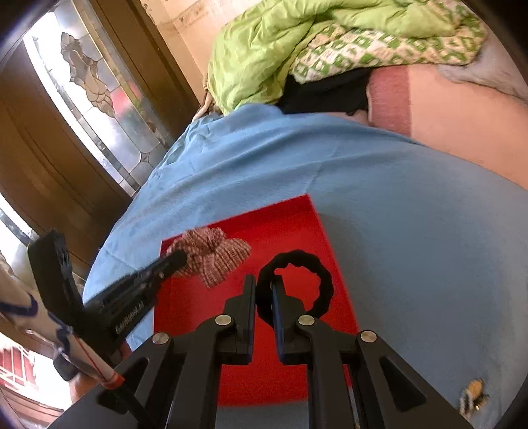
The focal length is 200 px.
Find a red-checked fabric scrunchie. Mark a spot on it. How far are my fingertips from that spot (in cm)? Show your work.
Where the fingertips would meet: pixel (262, 283), depth ≈ 12.9 cm
Red-checked fabric scrunchie: pixel (213, 255), depth ≈ 21.8 cm
Ahead = object depth - fingertip depth = 21.8 - 12.9 = 8.9 cm
Right of the fingertips ≈ -5.3 cm
Down from the fingertips ≈ -0.5 cm
Total distance = sqrt(ahead^2 + right^2 + down^2) = sqrt(8.9^2 + (-5.3)^2 + (-0.5)^2) = 10.4 cm
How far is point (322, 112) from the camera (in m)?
0.434
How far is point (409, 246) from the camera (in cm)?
21.0
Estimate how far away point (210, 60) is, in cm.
50.2
